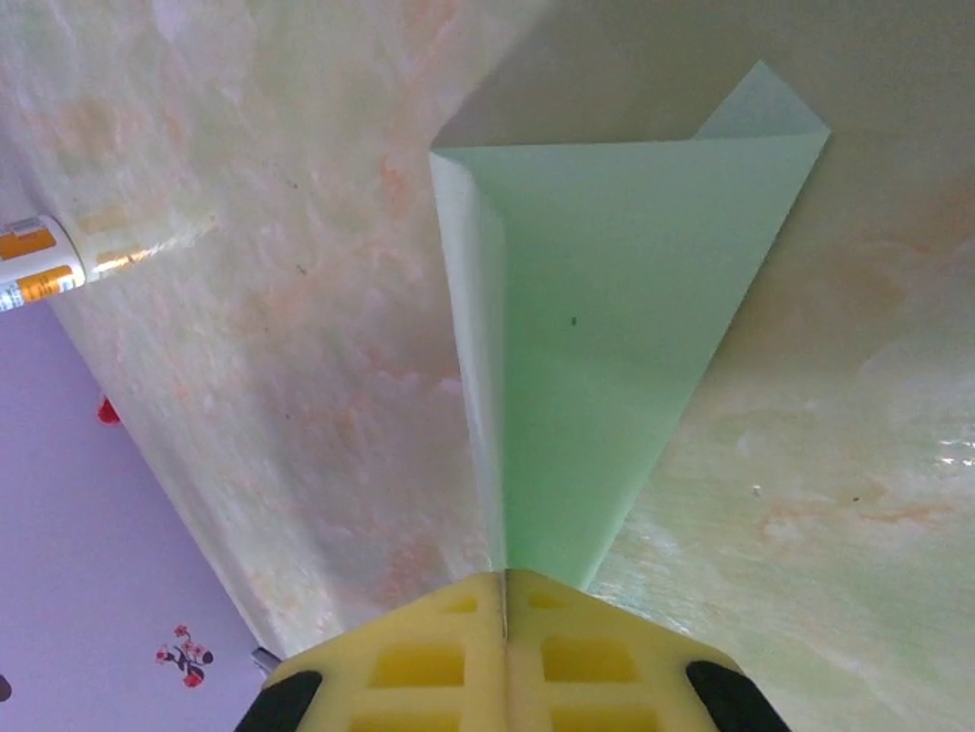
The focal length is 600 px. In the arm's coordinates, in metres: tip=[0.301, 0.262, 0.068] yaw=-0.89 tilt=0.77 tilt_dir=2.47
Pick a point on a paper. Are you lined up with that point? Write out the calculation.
Paper: pixel (610, 305)
Where the gripper would land if lowered straight down: (674, 432)
Gap right in the picture ≈ -0.016 m
Gap up in the picture ≈ 0.027 m
Picture right, in the arm's axes = (cos(yaw), sin(yaw)) = (cos(-0.89), sin(-0.89)) = (0.629, -0.777)
Picture up, in the arm's axes = (-sin(yaw), cos(yaw)) = (0.777, 0.629)
Move = gap right × picture right + gap up × picture up = -0.016 × (0.629, -0.777) + 0.027 × (0.777, 0.629) = (0.011, 0.029) m
Target = tip + move = (0.301, 0.262) + (0.011, 0.029) = (0.312, 0.291) m
Distance to move = √(0.011² + 0.029²) = 0.031 m
Lined up (within 0.02 m)? 0.031 ≥ 0.02, so no
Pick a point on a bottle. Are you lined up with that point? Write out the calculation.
Bottle: pixel (38, 260)
Where the gripper would land if lowered straight down: (674, 432)
Gap right in the picture ≈ -0.421 m
Gap up in the picture ≈ -0.063 m (as if seen from straight overhead; perspective puts the point's pixel above the landing spot)
Picture right, in the arm's axes = (cos(yaw), sin(yaw)) = (cos(-0.89), sin(-0.89)) = (0.629, -0.777)
Picture up, in the arm's axes = (-sin(yaw), cos(yaw)) = (0.777, 0.629)
Move = gap right × picture right + gap up × picture up = -0.421 × (0.629, -0.777) + (-0.063) × (0.777, 0.629) = (-0.314, 0.287) m
Target = tip + move = (0.301, 0.262) + (-0.314, 0.287) = (-0.013, 0.549) m
Distance to move = √((-0.314)² + 0.287²) = 0.425 m
Lined up (within 0.02 m)? 0.425 ≥ 0.02, so no
